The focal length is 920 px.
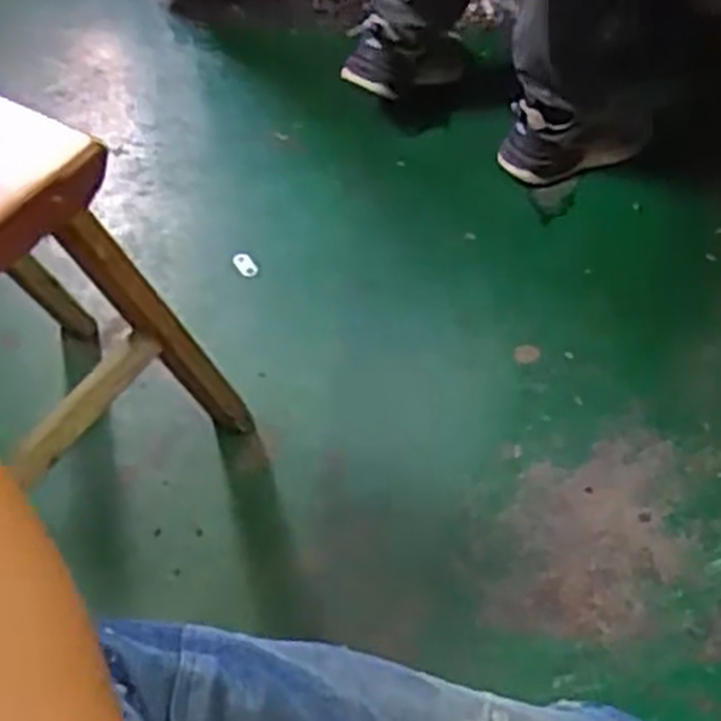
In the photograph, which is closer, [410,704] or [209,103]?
[410,704]

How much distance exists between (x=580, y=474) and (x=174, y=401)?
0.535m

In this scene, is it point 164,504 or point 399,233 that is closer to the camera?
point 164,504

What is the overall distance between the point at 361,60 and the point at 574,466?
786mm

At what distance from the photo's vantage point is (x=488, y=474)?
113.4 cm

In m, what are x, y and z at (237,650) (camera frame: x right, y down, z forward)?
(-0.055, 0.137, 0.452)

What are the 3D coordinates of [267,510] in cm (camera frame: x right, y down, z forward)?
(-10.5, 18.1, 114.8)

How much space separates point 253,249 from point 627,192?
1.912ft

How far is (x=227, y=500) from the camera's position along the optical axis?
1.161 m

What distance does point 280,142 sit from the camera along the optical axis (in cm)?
152.7

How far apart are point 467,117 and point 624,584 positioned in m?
0.823

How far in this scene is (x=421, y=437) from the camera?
46.80 inches

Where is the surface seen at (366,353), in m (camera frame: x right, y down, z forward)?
(0.014, -0.009, 1.295)

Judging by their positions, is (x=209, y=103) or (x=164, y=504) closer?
(x=164, y=504)

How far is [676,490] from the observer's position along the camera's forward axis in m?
1.092

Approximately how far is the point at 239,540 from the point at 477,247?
0.564 metres

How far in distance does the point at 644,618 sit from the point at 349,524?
0.365 meters

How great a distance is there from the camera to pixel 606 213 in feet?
4.614

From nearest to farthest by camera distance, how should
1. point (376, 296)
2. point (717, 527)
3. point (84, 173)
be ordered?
1. point (84, 173)
2. point (717, 527)
3. point (376, 296)

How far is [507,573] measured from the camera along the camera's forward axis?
1.056 meters

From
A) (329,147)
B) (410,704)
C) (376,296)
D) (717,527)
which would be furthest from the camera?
(329,147)

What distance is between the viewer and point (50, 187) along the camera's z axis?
75.8 centimetres

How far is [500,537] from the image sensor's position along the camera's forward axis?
1087 millimetres
